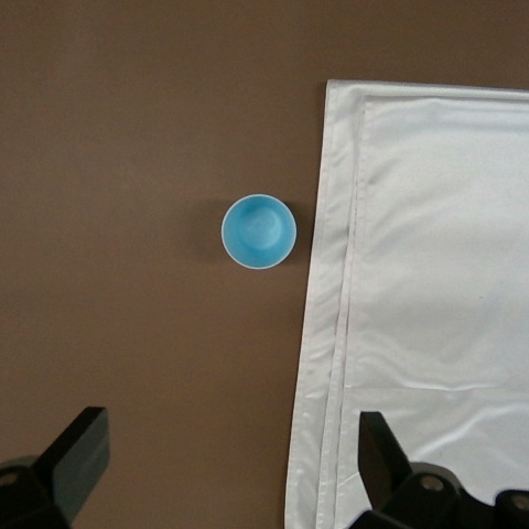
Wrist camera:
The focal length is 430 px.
In the left-right direction, the cloth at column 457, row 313 is displaced from the claw by 25 cm right.
Aligning the claw with the blue cup in the tool frame takes 1 cm right and 8 cm up.
Along the tool axis, the cloth sits beyond the tool tip by 36 cm.
